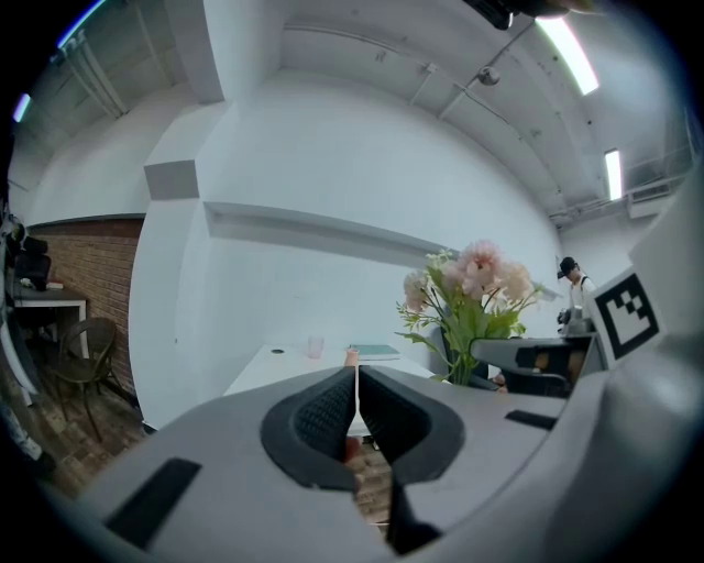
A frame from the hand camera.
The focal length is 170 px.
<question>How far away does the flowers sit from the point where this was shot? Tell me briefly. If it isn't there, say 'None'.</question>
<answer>16.8 cm, roughly.</answer>
